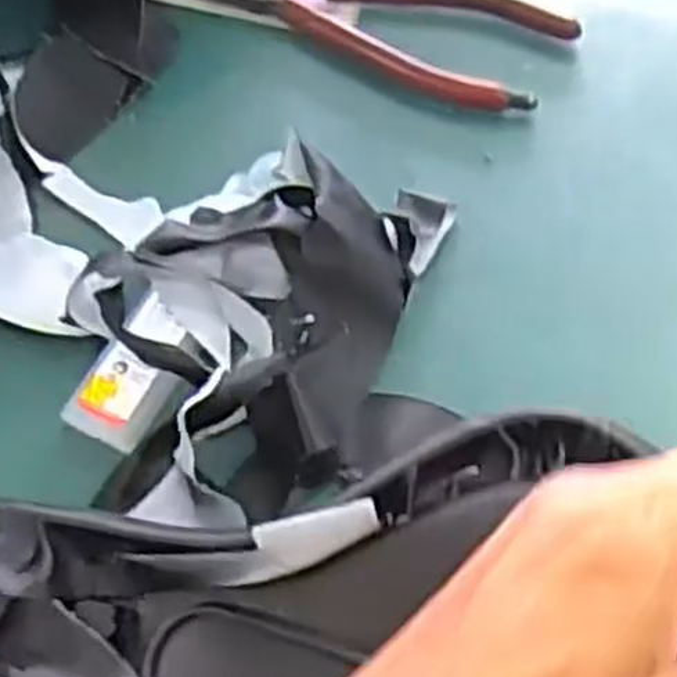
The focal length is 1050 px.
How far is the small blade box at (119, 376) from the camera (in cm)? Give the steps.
Opposite edges: (171, 315), (86, 436)
Physical size ≈ 4.9 cm
Size in the image = sqrt((171 - 86)^2 + (436 - 315)^2) = 148 px
Depth = focal length * physical size / size in the image = 1050 * 4.9 / 148 = 34.8 cm
